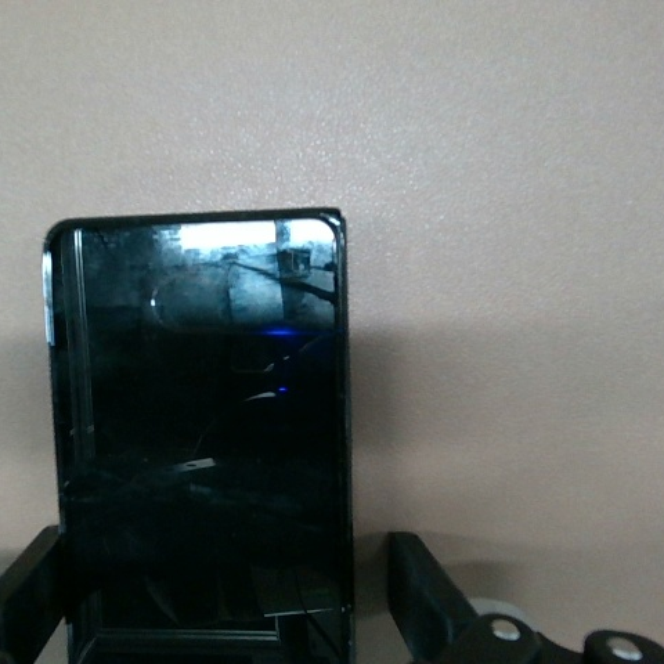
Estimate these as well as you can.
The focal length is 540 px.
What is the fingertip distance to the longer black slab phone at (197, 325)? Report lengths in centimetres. 7.9 centimetres
